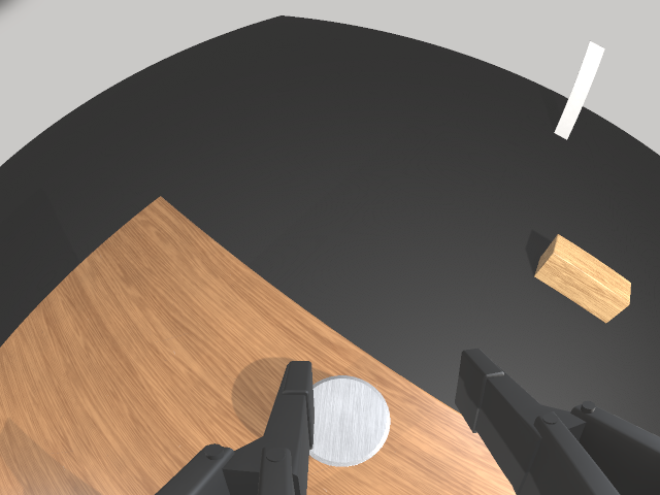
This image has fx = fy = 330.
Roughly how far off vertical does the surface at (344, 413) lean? 90 degrees
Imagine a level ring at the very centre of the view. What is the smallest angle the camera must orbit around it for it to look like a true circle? 37 degrees
